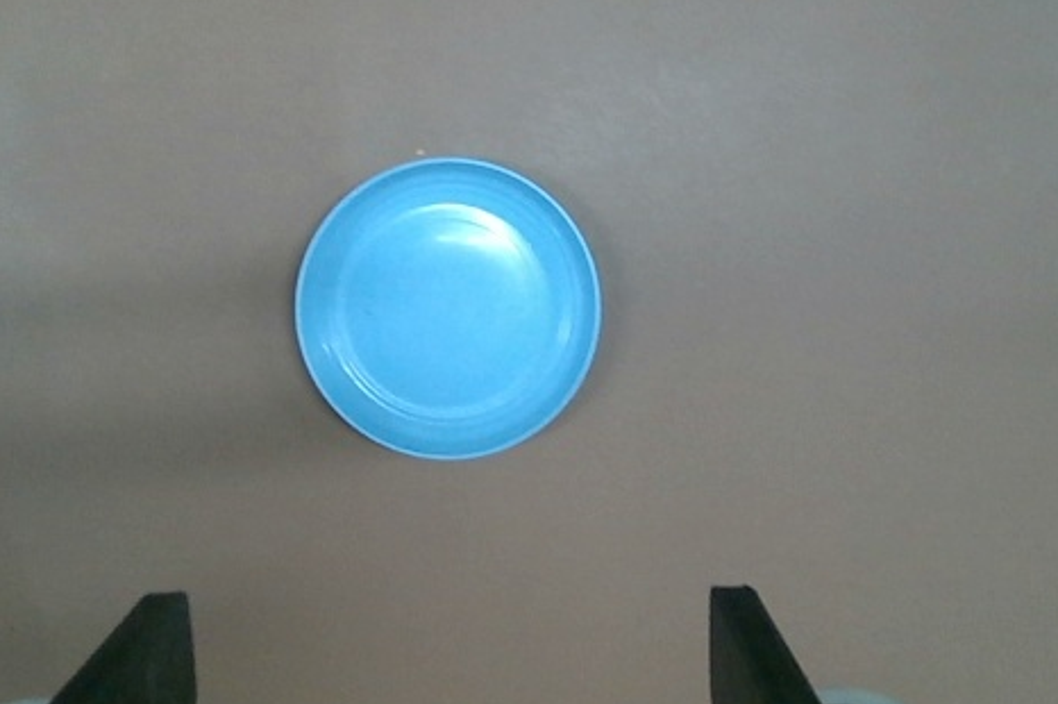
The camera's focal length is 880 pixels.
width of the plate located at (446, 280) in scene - 20cm
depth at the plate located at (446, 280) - 58cm
